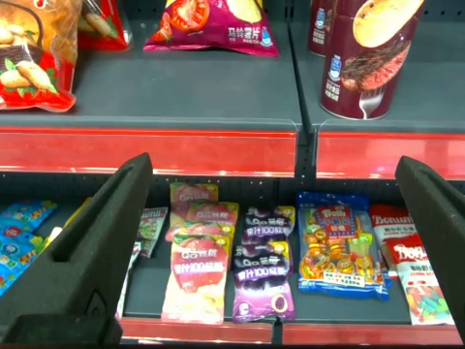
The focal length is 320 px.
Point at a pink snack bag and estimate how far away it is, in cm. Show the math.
Position in the image: (201, 23)
Endpoints: (160, 23), (269, 28)
Span in the image = √((269 − 160)² + (28 − 23)²) = 109 px
True span ≈ 13.1 cm
Distance = focal length × true span / span in the image = 320 × 13.1 / 109 = 38.5 cm
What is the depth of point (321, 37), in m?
0.38
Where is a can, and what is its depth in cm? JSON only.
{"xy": [374, 23], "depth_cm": 23.2}
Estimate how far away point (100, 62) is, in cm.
37.6
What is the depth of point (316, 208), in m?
0.68
